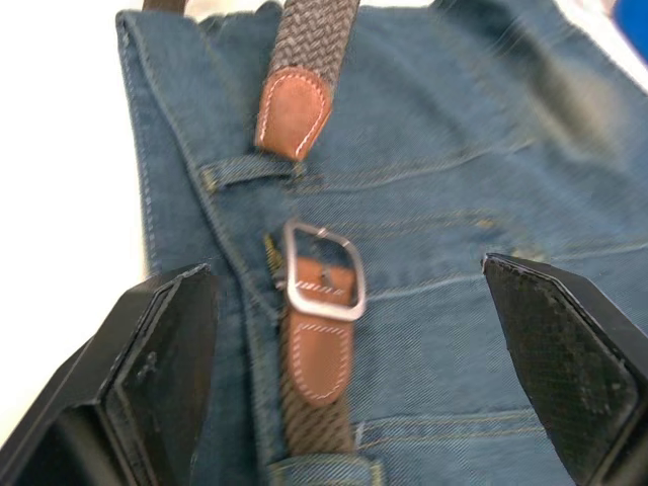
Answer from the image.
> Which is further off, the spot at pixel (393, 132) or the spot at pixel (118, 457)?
The spot at pixel (393, 132).
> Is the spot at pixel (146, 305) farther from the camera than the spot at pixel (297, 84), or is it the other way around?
The spot at pixel (297, 84).
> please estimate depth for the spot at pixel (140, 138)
17.9 centimetres.
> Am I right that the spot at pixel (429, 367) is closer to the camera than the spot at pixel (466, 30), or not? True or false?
True.
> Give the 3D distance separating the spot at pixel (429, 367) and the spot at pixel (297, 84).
14.3 centimetres.
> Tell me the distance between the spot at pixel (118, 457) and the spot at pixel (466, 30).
36.8 centimetres.
